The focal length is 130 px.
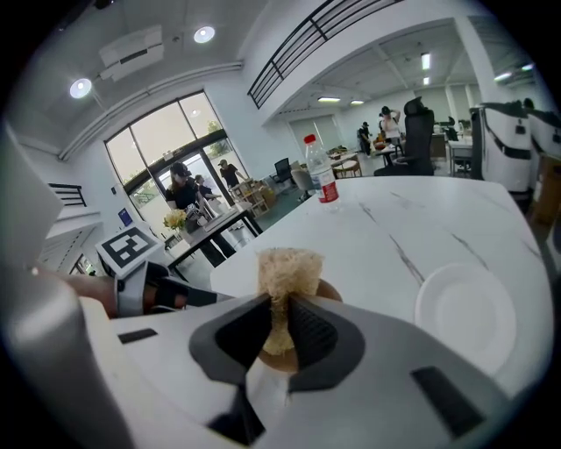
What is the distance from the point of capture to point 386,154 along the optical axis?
3.946 feet

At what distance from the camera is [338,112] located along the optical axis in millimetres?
5000

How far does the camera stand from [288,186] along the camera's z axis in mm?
4336

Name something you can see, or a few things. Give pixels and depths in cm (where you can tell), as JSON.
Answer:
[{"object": "plate", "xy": [464, 314]}, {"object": "bowl", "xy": [328, 290]}, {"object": "scrubber", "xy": [286, 268], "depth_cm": 9.8}]

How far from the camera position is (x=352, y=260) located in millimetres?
219

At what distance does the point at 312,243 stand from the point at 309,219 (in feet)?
0.389

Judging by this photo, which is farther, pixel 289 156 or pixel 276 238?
pixel 289 156

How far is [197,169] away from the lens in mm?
3434

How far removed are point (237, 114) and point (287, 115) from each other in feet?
6.300

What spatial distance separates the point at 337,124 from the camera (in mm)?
5377

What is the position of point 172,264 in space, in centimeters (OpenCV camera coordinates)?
(-82.8, 27.9, 81.5)

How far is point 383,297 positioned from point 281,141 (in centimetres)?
519.5

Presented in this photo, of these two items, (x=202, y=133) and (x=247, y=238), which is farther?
(x=202, y=133)

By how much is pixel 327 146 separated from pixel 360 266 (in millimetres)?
6658

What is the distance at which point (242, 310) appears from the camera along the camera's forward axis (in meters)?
0.077

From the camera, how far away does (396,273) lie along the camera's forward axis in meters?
0.158

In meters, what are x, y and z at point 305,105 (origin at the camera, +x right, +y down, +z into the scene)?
(0.869, -4.466, 3.797)

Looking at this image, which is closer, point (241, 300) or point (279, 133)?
point (241, 300)
